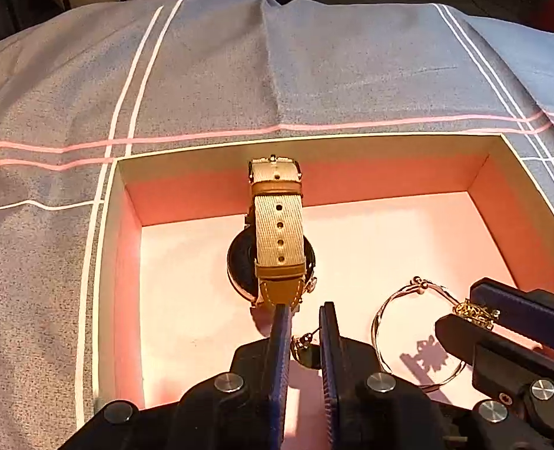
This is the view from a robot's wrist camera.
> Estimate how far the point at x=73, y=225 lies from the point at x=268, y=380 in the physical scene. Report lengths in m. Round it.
0.14 m
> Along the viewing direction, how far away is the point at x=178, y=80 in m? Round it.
0.24 m
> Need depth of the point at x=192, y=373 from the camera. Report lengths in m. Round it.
0.14 m
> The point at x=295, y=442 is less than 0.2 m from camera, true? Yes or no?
Yes
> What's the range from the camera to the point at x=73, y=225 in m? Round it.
0.17 m
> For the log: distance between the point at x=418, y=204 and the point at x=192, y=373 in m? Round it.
0.15 m
